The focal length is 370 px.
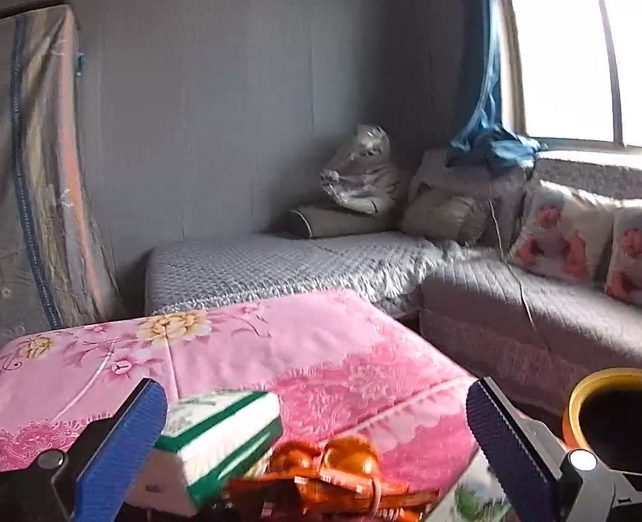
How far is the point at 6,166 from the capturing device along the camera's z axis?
0.984 m

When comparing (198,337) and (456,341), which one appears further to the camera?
(456,341)

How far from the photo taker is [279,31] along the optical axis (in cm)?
185.3

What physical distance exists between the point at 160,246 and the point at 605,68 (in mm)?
2588

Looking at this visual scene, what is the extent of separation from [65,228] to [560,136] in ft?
8.074

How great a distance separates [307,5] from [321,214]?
4.322 feet

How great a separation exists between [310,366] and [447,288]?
86.0 centimetres

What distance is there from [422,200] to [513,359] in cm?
120.0

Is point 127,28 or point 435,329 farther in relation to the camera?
point 127,28

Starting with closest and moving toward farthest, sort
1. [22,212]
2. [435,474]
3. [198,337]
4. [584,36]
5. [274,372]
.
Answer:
[435,474] < [274,372] < [198,337] < [22,212] < [584,36]

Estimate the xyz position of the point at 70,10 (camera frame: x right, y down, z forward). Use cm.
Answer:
(-98.3, -100.6, 96.6)

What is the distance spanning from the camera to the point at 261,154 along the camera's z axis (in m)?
1.989

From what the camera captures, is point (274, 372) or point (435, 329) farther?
point (435, 329)

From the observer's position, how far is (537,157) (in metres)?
1.541

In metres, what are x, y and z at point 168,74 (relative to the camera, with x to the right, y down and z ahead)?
(-0.782, -0.971, 1.649)

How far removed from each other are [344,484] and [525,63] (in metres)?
2.471

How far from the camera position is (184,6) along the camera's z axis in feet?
5.176

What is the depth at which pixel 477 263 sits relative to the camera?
1.371 meters

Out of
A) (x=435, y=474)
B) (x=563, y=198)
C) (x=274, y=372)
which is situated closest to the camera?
(x=435, y=474)

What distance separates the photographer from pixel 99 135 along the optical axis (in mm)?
1560

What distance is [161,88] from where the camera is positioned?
165.2 centimetres

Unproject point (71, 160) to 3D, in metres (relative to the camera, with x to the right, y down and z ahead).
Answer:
(-0.945, -0.391, 1.150)

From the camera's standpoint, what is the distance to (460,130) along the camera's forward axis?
1787 millimetres
